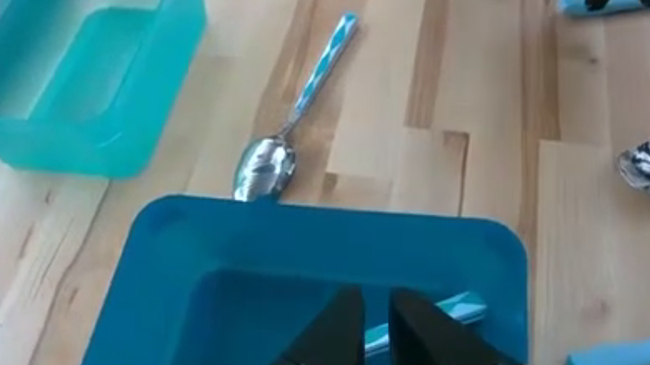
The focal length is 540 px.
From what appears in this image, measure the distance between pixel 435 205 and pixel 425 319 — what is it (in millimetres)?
245

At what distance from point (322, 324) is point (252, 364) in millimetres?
216

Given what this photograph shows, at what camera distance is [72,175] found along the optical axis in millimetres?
368

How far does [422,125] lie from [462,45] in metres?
0.080

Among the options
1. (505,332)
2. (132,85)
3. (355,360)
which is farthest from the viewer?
(132,85)

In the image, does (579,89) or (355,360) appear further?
(579,89)

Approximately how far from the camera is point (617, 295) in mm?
285

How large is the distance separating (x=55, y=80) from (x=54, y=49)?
0.028 m

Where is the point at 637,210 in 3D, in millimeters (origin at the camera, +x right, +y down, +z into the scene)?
(181, 17, 311)

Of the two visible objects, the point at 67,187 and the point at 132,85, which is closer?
the point at 132,85

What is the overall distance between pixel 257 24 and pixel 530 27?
20.7 centimetres

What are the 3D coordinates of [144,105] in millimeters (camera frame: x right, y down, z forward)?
(-116, -49, 350)

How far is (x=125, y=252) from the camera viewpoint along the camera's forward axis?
0.826 feet

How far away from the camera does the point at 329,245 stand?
28.0 cm

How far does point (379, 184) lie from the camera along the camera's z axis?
33.9cm

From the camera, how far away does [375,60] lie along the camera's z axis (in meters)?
0.398

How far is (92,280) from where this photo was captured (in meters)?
0.322

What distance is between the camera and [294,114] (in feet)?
1.228

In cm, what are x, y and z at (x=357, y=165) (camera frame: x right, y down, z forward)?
(2.1, -1.0, 34.9)

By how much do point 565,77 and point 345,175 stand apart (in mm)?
167

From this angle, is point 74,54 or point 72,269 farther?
point 74,54

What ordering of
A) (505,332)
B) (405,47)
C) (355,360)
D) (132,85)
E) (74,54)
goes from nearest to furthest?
(355,360), (505,332), (132,85), (405,47), (74,54)

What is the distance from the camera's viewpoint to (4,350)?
0.303m
